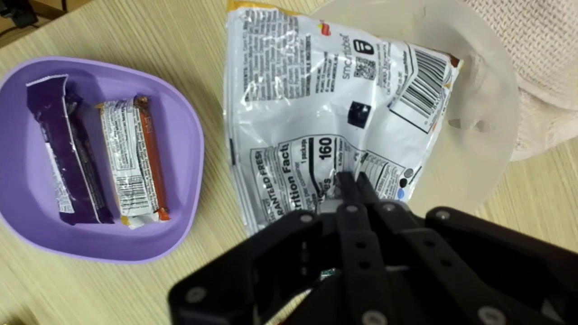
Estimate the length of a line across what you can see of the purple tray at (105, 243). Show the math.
Actual span ≈ 18.5 cm
Edges: (88, 259), (107, 63)
Span in pixels = √((107 - 88)² + (259 - 63)²) = 197 px
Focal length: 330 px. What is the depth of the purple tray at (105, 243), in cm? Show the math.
Distance from the camera = focal length × actual span / span in pixels = 330 × 18.5 / 197 = 31.0 cm
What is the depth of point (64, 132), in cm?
27.9
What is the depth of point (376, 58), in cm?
15.5
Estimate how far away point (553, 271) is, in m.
0.091
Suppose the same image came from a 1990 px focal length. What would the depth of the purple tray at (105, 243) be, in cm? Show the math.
Distance from the camera = focal length × actual span / span in pixels = 1990 × 18.5 / 197 = 186.9 cm
